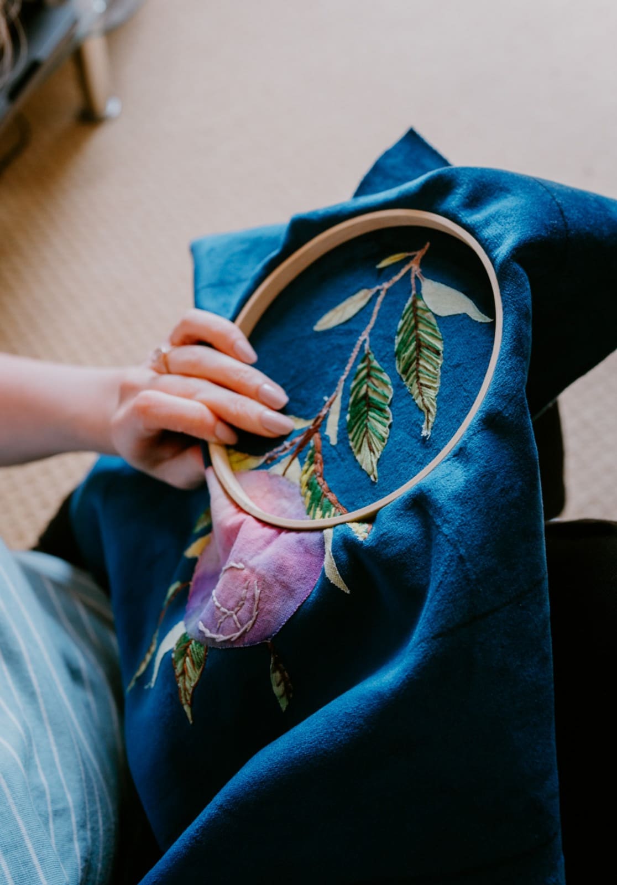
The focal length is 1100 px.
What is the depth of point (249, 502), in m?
0.609
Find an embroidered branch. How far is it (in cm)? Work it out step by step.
Pixel: (328, 405)
Endpoints: (286, 471), (429, 243)
Apparent size = √((429 − 286)² + (471 − 243)²) = 269 px
True size ≈ 15.2 cm
Depth = focal length × true size / apparent size = 1100 × 15.2 / 269 = 62.2 cm
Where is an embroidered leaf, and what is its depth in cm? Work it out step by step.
Pixel: (419, 357)
Endpoints: (414, 295), (428, 436)
Apparent size = √((428 − 414)² + (436 − 295)²) = 142 px
True size ≈ 7.6 cm
Depth = focal length × true size / apparent size = 1100 × 7.6 / 142 = 58.9 cm
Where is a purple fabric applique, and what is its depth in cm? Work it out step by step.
Pixel: (252, 565)
Endpoints: (225, 646), (280, 476)
Apparent size = √((280 − 225)² + (646 − 476)²) = 179 px
True size ≈ 9.6 cm
Depth = focal length × true size / apparent size = 1100 × 9.6 / 179 = 59.0 cm
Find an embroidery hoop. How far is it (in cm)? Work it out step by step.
Pixel: (285, 281)
Endpoints: (280, 527), (409, 209)
Apparent size = √((409 − 280)² + (527 − 209)²) = 343 px
True size ≈ 19.8 cm
Depth = focal length × true size / apparent size = 1100 × 19.8 / 343 = 63.5 cm
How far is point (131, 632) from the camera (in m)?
0.701
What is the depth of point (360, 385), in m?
0.609
